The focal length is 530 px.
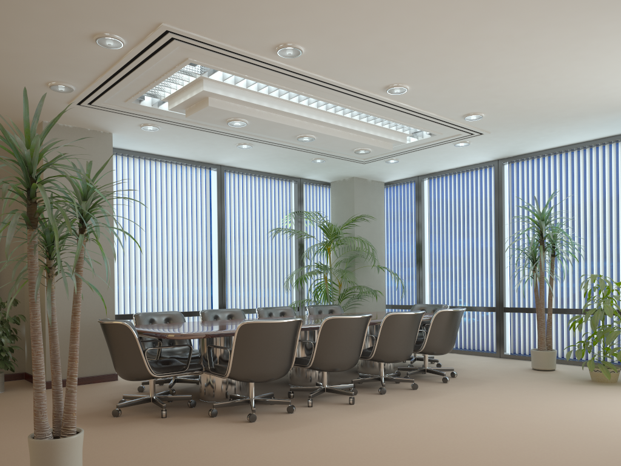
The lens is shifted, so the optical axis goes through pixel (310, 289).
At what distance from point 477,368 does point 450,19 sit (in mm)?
4659

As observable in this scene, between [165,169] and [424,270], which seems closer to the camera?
[165,169]

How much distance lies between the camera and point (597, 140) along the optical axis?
710 cm

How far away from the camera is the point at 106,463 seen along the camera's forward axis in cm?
344

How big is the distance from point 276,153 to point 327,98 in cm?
232

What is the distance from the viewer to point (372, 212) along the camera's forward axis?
965 centimetres

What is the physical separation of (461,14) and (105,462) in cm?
391

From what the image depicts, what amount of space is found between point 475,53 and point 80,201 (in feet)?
11.3

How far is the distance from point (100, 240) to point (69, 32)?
2.91 metres

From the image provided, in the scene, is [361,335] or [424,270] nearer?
[361,335]

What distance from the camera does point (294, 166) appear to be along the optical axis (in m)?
8.50

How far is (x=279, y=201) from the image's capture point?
362 inches

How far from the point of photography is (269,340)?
176 inches

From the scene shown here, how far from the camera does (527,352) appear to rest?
797cm

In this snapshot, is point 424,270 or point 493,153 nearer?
point 493,153

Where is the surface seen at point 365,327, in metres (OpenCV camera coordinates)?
(0.54, 0.36, 5.21)

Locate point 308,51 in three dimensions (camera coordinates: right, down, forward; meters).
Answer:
(-0.02, -1.94, 4.36)

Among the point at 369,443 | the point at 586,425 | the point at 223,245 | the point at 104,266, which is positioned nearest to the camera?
the point at 369,443

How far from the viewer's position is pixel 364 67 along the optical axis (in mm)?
4682

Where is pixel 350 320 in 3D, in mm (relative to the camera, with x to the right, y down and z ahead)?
(369, 280, 4962)

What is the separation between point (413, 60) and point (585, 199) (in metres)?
4.11

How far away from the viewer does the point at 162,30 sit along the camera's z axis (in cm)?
394

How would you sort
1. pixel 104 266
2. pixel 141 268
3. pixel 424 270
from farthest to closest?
pixel 424 270
pixel 141 268
pixel 104 266
